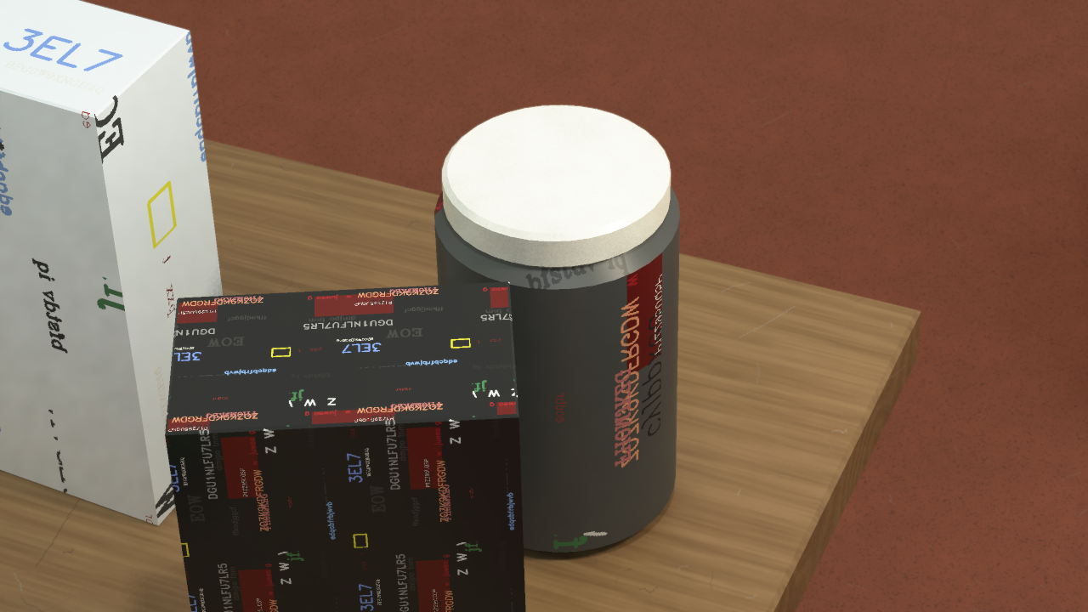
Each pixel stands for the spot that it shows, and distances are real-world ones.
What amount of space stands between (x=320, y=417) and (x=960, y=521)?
3.866 feet

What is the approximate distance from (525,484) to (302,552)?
0.538 ft

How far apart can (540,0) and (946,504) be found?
0.752 meters

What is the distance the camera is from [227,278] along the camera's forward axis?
1116mm

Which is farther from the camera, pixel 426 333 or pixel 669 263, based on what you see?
pixel 669 263

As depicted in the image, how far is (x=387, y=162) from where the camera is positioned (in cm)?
224.8

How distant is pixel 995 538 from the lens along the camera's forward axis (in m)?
1.876

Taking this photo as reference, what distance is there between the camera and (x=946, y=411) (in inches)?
78.07

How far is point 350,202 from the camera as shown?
1156 mm

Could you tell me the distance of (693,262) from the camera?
1.118 metres

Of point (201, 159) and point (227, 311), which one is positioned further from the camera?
point (201, 159)

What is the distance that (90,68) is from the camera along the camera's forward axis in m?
0.900

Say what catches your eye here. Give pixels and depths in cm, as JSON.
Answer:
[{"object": "jar", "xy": [576, 308], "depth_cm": 90.1}]

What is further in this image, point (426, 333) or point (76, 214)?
point (76, 214)

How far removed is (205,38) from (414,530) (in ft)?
5.431

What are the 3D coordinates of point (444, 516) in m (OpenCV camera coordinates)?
(-0.031, 0.064, 0.800)

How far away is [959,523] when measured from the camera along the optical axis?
6.196ft

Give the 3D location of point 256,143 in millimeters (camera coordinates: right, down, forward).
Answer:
(-250, -141, 2275)
